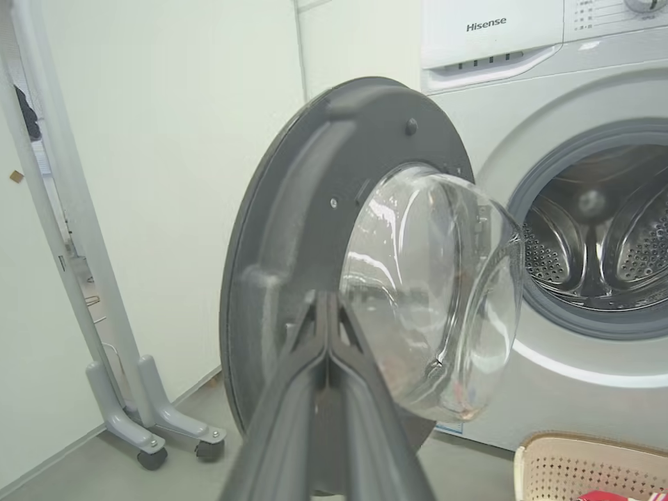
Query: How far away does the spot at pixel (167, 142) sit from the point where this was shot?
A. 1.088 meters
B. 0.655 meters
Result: B
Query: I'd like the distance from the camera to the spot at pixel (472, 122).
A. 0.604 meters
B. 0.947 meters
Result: A
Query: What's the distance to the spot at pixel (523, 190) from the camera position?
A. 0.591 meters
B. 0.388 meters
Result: A
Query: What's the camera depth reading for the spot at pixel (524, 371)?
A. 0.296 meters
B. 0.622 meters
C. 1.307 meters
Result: B
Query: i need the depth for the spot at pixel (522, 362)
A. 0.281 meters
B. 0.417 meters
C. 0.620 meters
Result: C
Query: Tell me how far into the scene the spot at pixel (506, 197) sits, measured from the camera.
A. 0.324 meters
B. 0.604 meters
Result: B
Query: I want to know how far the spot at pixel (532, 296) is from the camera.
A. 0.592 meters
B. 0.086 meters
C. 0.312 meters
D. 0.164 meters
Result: A
